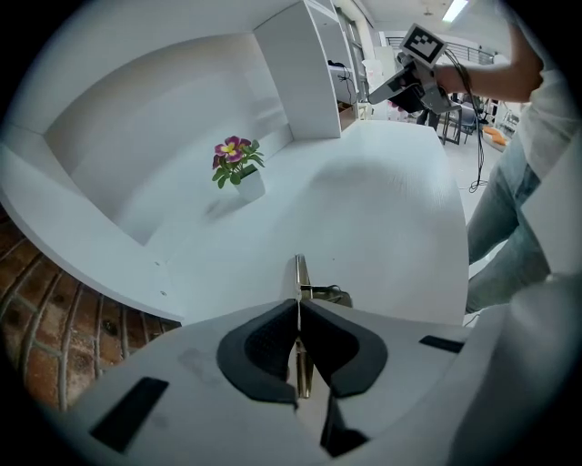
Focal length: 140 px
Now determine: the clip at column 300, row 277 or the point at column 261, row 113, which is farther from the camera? the point at column 261, row 113
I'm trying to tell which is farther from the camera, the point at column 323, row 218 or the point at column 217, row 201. the point at column 217, row 201
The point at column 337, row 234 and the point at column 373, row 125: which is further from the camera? the point at column 373, row 125
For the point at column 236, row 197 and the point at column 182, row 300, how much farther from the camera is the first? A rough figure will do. approximately 16 centimeters
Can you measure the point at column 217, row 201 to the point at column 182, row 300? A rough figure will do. approximately 30 centimeters
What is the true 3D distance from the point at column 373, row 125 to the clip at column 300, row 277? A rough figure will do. approximately 67 centimeters
